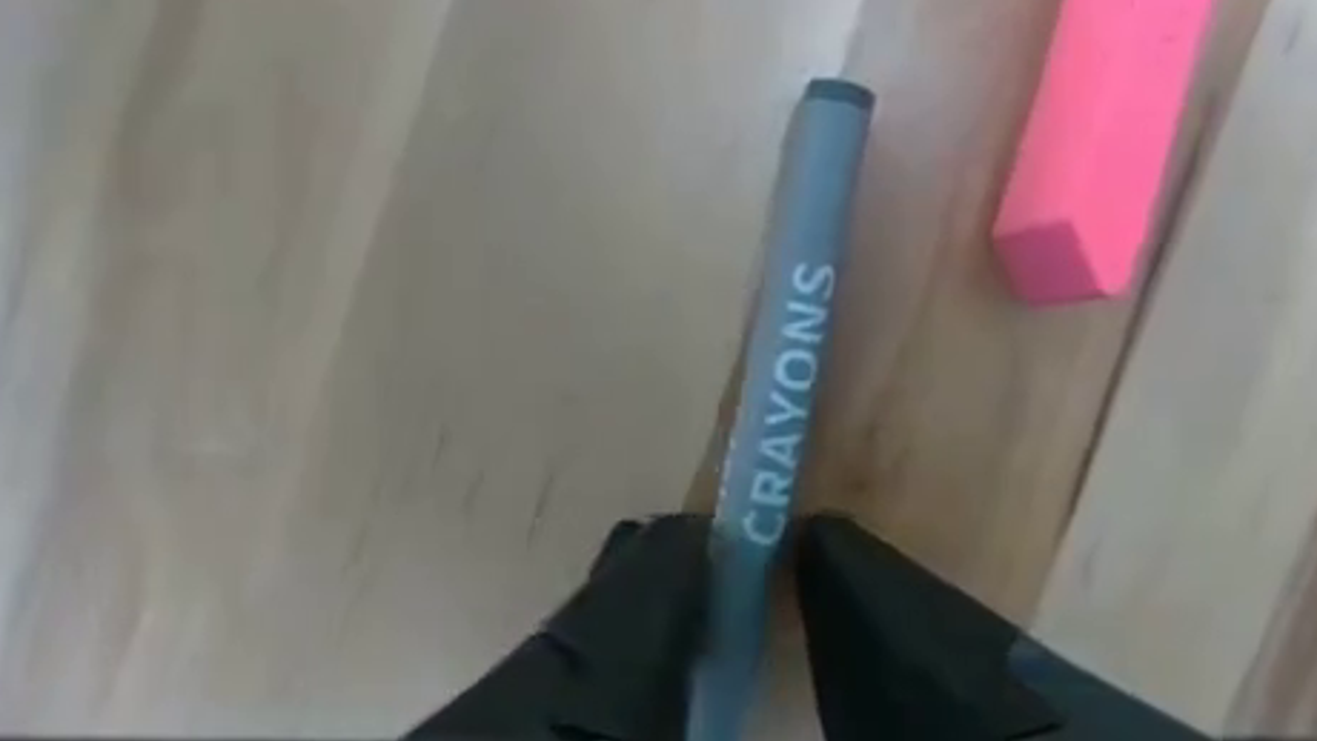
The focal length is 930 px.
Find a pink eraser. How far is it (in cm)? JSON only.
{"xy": [1126, 75], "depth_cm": 8.5}
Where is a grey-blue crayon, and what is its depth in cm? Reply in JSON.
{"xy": [794, 307], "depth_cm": 9.0}
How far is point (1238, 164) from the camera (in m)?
0.099
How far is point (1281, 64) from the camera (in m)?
0.098
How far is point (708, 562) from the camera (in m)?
0.094
